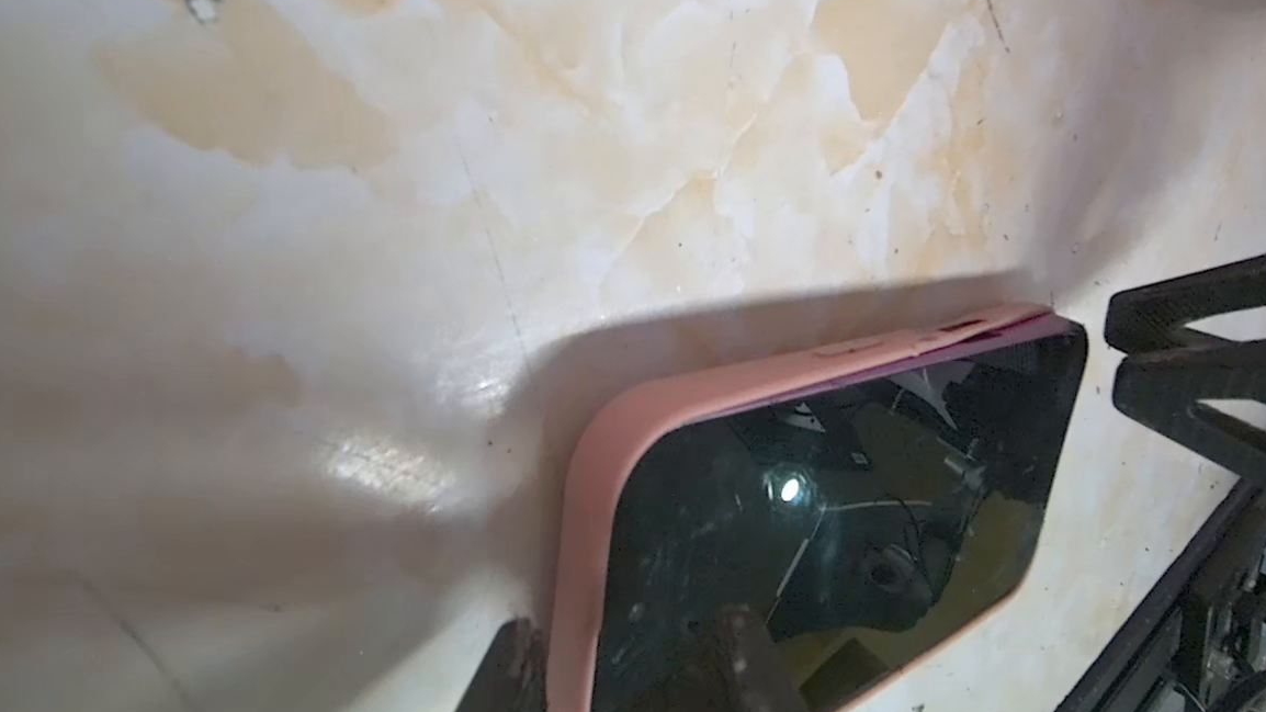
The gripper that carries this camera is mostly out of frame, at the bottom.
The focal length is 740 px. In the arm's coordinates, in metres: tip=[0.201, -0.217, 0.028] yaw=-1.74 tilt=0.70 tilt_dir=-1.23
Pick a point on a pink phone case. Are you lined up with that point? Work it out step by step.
Pink phone case: pixel (578, 588)
Where the gripper would land if it went straight down: (570, 627)
Gap right in the image: about 0.002 m
Gap up in the image: about 0.003 m
Image right, in the arm's axes = (cos(yaw), sin(yaw)) = (cos(-1.74), sin(-1.74)) = (-0.168, -0.986)
Image up, in the arm's axes = (-sin(yaw), cos(yaw)) = (0.986, -0.168)
Move = gap right * image right + gap up * image up = 0.002 * (-0.168, -0.986) + 0.003 * (0.986, -0.168) = (0.003, -0.002) m
New position = tip + move = (0.201, -0.217) + (0.003, -0.002) = (0.204, -0.219) m
Distance to move = sqrt(0.003^2 + (-0.002)^2) = 0.004 m
Lined up (within 0.02 m)? 0.004 < 0.02, so yes
